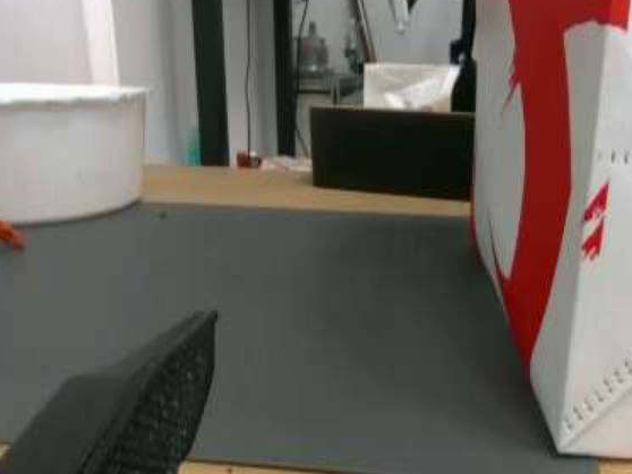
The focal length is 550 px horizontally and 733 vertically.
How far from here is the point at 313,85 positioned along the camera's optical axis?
186.9cm

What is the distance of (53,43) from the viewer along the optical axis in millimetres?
837

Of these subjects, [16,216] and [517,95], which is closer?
[517,95]

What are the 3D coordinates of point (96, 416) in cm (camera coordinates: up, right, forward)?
(-2.1, -3.3, 8.7)

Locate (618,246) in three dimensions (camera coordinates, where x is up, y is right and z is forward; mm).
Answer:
(-2, 107, 182)

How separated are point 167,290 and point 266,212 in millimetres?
215

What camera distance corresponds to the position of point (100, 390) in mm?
93

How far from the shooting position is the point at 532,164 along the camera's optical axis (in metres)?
0.24

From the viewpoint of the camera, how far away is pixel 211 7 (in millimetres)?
978

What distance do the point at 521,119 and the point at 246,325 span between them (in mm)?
186

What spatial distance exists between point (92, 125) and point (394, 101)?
352 millimetres

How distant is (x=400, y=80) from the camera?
28.43 inches

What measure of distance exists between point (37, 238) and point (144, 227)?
0.287 feet

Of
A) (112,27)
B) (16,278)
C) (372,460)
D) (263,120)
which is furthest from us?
(263,120)

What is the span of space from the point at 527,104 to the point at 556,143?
0.129 feet

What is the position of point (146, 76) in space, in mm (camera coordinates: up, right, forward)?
(194, -271, 961)

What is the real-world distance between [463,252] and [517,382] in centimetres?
21.1

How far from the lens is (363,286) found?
39.8cm

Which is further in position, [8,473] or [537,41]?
[537,41]

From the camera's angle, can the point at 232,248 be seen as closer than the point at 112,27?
Yes

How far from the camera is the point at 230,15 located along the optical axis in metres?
1.12

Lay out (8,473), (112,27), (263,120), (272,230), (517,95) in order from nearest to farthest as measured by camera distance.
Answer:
(8,473) < (517,95) < (272,230) < (112,27) < (263,120)

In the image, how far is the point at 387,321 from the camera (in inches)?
13.27
